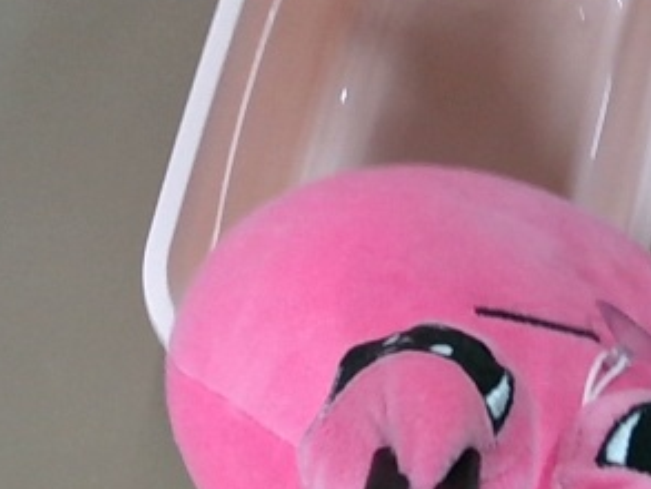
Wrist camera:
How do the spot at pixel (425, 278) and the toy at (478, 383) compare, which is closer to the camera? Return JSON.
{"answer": "toy at (478, 383)"}
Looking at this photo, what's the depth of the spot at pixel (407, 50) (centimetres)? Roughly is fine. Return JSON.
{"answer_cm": 56}
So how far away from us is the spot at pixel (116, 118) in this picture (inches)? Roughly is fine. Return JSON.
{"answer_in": 24}
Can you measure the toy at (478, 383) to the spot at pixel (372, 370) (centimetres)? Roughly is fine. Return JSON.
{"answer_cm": 2}
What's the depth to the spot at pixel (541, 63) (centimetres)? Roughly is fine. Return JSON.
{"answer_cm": 54}
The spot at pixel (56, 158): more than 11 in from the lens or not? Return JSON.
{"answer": true}
